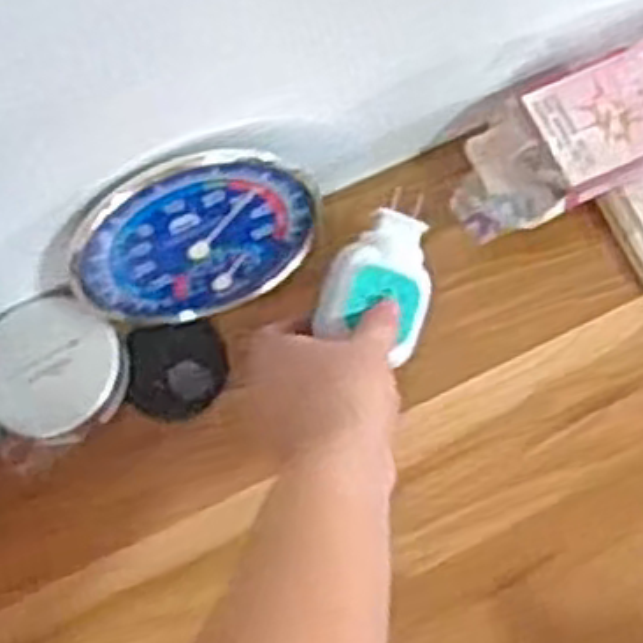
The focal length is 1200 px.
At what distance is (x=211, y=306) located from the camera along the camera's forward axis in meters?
0.616

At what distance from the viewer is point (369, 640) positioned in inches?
16.56

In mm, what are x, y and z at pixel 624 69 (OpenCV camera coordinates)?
(155, -129, 607)

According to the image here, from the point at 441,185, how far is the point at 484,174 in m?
0.023

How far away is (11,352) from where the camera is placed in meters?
0.614

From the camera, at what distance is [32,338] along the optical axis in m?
0.616

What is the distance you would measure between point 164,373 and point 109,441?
0.046 meters

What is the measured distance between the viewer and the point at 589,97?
604mm

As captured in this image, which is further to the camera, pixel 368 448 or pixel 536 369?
pixel 536 369

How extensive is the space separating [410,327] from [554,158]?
111 mm

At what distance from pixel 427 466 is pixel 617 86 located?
0.715ft

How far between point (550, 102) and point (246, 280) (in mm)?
180

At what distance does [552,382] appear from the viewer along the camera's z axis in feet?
2.053

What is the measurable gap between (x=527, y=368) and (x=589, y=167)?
11.0cm

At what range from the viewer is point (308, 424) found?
1.625 feet

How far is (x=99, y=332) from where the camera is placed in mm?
610

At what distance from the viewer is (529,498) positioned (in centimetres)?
61.0

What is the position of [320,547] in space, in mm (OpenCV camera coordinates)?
(0, 78, 417)

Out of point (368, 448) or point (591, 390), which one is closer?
point (368, 448)

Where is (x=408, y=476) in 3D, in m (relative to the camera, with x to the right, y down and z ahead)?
(0.045, 0.080, 0.624)
